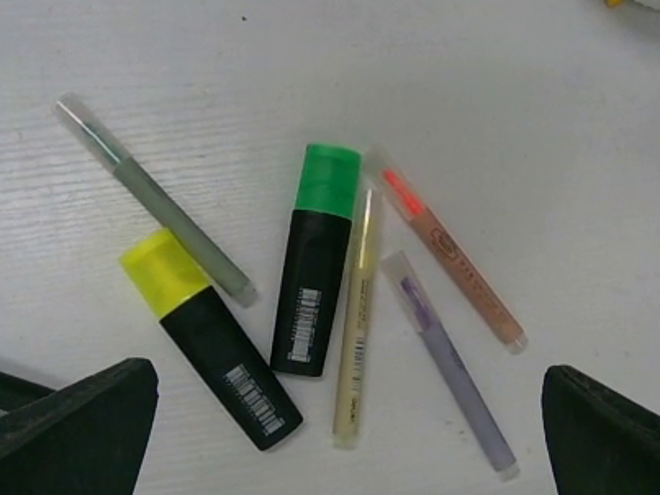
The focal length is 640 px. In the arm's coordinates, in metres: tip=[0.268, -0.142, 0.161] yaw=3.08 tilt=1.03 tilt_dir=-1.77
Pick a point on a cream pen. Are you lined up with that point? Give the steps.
Cream pen: pixel (356, 317)
Where the gripper would land if lowered straight down: (289, 381)
Offset right in the image ≈ 0.028 m
Offset up in the image ≈ 0.029 m
Image right, in the arm's axes = (cos(yaw), sin(yaw)) = (cos(3.08), sin(3.08)) = (-0.998, 0.062)
Image up, in the arm's axes = (-sin(yaw), cos(yaw)) = (-0.062, -0.998)
Move = offset right * image right + offset up * image up = 0.028 * (-0.998, 0.062) + 0.029 * (-0.062, -0.998) = (-0.030, -0.027) m
Goal = tip + move = (0.268, -0.142) + (-0.030, -0.027) = (0.238, -0.169) m
Length of the move = sqrt((-0.030)^2 + (-0.027)^2) = 0.040 m
Lined up (within 0.02 m)? 0.040 >= 0.02, so no
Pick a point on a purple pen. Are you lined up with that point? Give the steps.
Purple pen: pixel (449, 363)
Where the gripper would land if lowered straight down: (289, 381)
Offset right in the image ≈ 0.074 m
Offset up in the image ≈ 0.009 m
Image right, in the arm's axes = (cos(yaw), sin(yaw)) = (cos(3.08), sin(3.08)) = (-0.998, 0.062)
Image up, in the arm's axes = (-sin(yaw), cos(yaw)) = (-0.062, -0.998)
Move = offset right * image right + offset up * image up = 0.074 * (-0.998, 0.062) + 0.009 * (-0.062, -0.998) = (-0.074, -0.004) m
Goal = tip + move = (0.268, -0.142) + (-0.074, -0.004) = (0.194, -0.146) m
Length of the move = sqrt((-0.074)^2 + (-0.004)^2) = 0.074 m
Lined up (within 0.02 m)? 0.074 >= 0.02, so no
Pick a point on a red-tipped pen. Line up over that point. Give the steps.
Red-tipped pen: pixel (456, 261)
Where the gripper would land if lowered straight down: (289, 381)
Offset right in the image ≈ 0.077 m
Offset up in the image ≈ 0.057 m
Image right, in the arm's axes = (cos(yaw), sin(yaw)) = (cos(3.08), sin(3.08)) = (-0.998, 0.062)
Image up, in the arm's axes = (-sin(yaw), cos(yaw)) = (-0.062, -0.998)
Move = offset right * image right + offset up * image up = 0.077 * (-0.998, 0.062) + 0.057 * (-0.062, -0.998) = (-0.080, -0.052) m
Goal = tip + move = (0.268, -0.142) + (-0.080, -0.052) = (0.188, -0.194) m
Length of the move = sqrt((-0.080)^2 + (-0.052)^2) = 0.095 m
Lined up before moving (within 0.02 m)? 0.095 >= 0.02, so no
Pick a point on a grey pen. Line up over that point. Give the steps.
Grey pen: pixel (154, 200)
Where the gripper would land if lowered straight down: (289, 381)
Offset right in the image ≈ -0.062 m
Offset up in the image ≈ 0.078 m
Image right, in the arm's axes = (cos(yaw), sin(yaw)) = (cos(3.08), sin(3.08)) = (-0.998, 0.062)
Image up, in the arm's axes = (-sin(yaw), cos(yaw)) = (-0.062, -0.998)
Move = offset right * image right + offset up * image up = -0.062 * (-0.998, 0.062) + 0.078 * (-0.062, -0.998) = (0.057, -0.082) m
Goal = tip + move = (0.268, -0.142) + (0.057, -0.082) = (0.325, -0.224) m
Length of the move = sqrt(0.057^2 + (-0.082)^2) = 0.100 m
Lined up before moving (within 0.02 m)? 0.100 >= 0.02, so no
